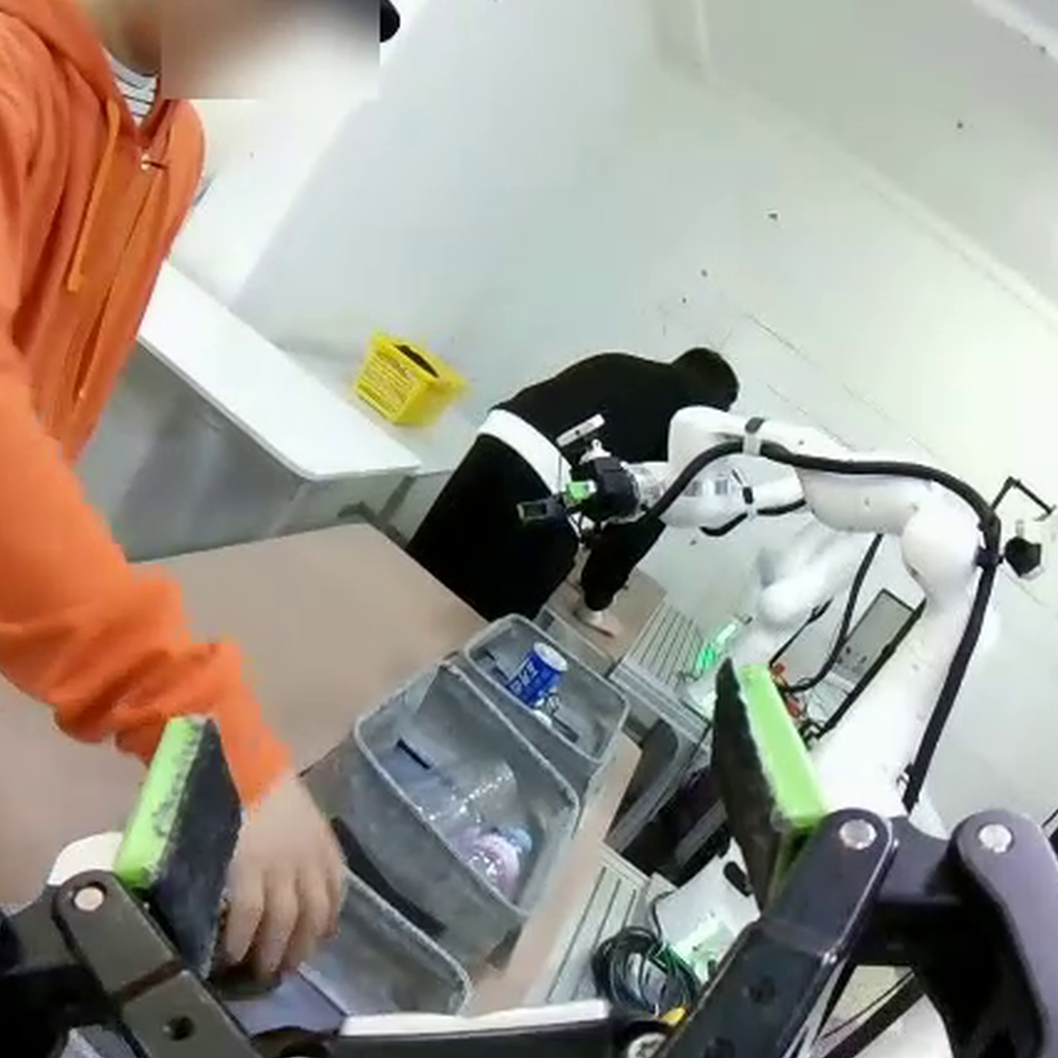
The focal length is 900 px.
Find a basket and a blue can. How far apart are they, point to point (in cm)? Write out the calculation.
Basket: at (406, 378), depth ≈ 265.8 cm
Blue can: at (545, 669), depth ≈ 110.9 cm
Gap across the image ≈ 57.0 cm
Depth gap = 265.8 - 110.9 = 154.9 cm
Distance = √(gap across the image² + depth gap²) = √(57.0² + 154.9²) = 165.1 cm
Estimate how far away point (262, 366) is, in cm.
200.3
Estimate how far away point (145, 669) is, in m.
0.460
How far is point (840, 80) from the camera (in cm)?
284.7
